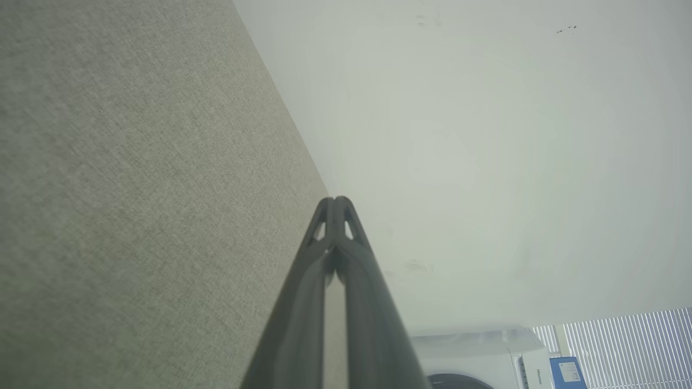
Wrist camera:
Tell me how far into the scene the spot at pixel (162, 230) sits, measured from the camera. I'd estimate 16.7 cm.
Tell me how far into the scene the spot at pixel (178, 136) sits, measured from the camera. I'd estimate 19.4 cm.
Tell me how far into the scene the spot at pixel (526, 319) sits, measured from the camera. I'd estimate 101.0 cm.
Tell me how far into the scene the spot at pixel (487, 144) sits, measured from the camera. I'd estimate 62.5 cm.
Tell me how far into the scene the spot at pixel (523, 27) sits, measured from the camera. I'd estimate 47.9 cm.
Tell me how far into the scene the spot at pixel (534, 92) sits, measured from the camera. I'd estimate 54.7 cm.
